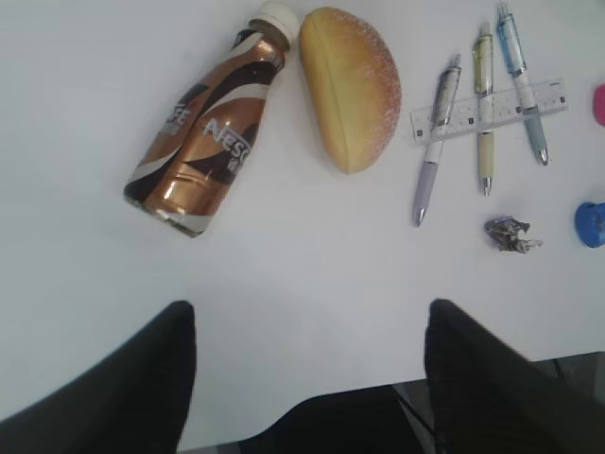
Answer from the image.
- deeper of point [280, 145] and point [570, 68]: Point [570, 68]
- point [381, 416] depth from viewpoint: 0.664 m
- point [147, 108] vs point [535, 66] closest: Point [147, 108]
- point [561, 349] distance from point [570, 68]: 0.270 m
